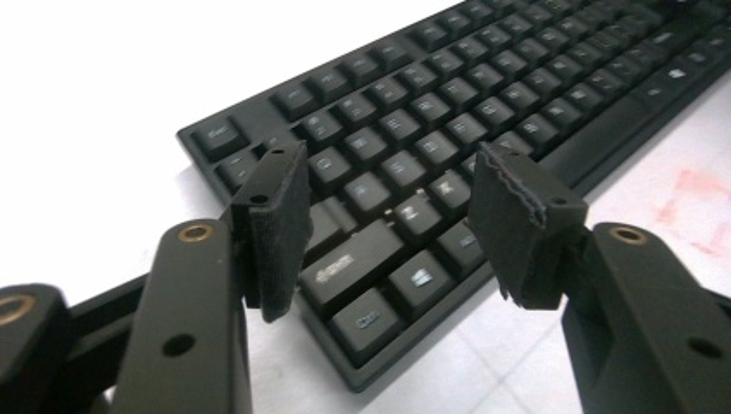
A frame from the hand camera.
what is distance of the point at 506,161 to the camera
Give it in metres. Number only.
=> 0.096
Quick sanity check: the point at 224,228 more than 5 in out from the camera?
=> No.
